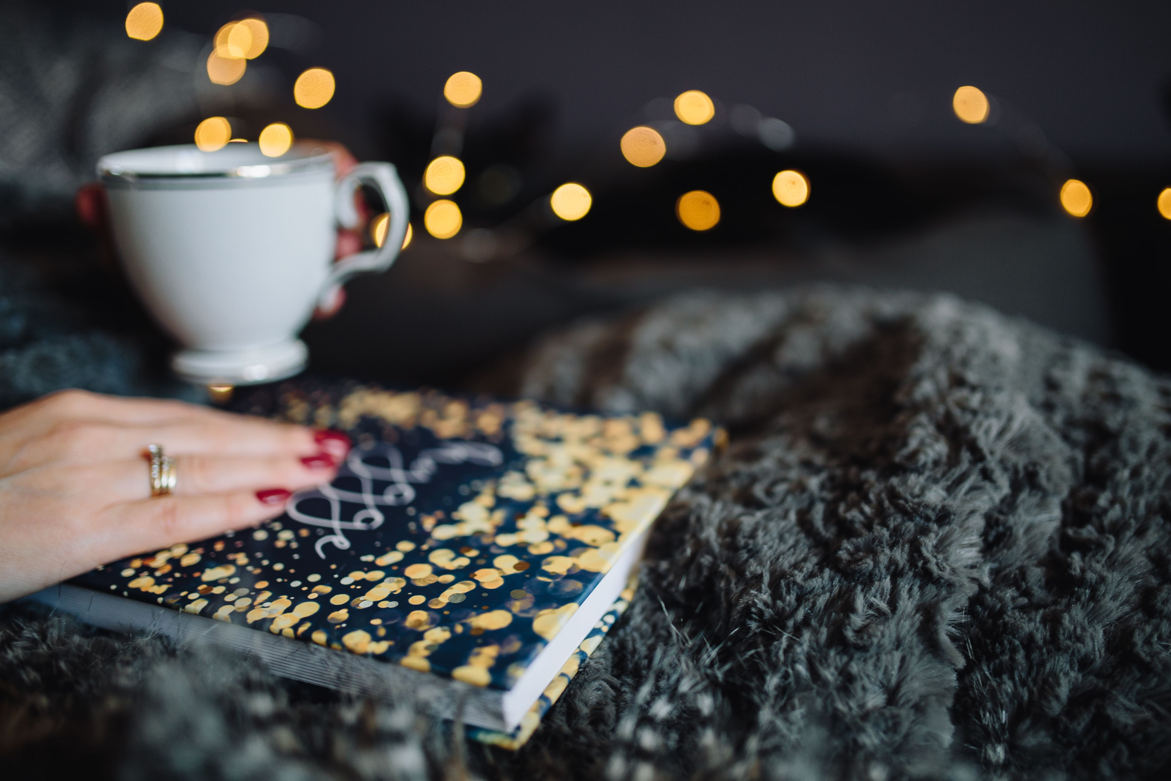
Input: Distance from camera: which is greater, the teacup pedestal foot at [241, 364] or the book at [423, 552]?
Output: The teacup pedestal foot.
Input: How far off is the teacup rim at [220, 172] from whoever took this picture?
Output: About 0.275 m.
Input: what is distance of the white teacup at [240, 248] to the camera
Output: About 0.288 m.
